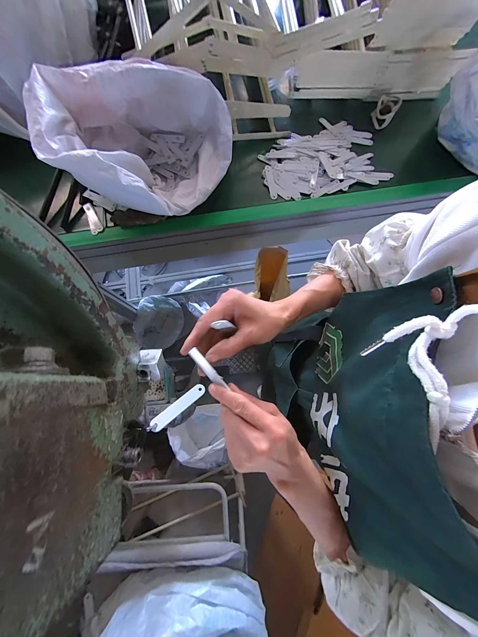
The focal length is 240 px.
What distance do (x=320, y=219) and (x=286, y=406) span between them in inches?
20.60

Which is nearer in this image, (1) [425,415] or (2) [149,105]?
(1) [425,415]

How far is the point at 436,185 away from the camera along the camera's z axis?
25.87 inches

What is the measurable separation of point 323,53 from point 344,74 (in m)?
0.10

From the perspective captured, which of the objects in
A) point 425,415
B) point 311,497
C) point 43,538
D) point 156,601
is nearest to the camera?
point 43,538

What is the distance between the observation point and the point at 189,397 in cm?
35.4

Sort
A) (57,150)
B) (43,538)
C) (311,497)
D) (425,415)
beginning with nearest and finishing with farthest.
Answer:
(43,538), (425,415), (311,497), (57,150)

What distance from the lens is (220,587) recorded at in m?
0.43

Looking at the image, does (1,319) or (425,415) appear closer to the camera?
(1,319)

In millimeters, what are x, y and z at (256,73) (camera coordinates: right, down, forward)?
(50, -684, 669)

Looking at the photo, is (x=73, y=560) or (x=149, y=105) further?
(x=149, y=105)

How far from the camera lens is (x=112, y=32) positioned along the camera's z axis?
0.67 m

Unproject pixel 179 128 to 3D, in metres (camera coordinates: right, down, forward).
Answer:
(-0.163, -0.522, 0.658)

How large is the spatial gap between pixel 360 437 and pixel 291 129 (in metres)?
0.82

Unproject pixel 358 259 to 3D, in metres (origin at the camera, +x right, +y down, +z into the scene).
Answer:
(0.166, -0.082, 0.332)

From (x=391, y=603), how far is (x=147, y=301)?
1274 millimetres

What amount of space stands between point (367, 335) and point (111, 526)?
253mm

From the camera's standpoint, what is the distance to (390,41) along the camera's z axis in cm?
58.8

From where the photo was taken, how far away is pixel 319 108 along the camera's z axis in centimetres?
76.2

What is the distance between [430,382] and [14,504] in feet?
0.67

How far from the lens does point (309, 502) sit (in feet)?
0.86

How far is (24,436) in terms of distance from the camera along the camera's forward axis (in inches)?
3.50

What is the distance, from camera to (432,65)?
0.63 metres
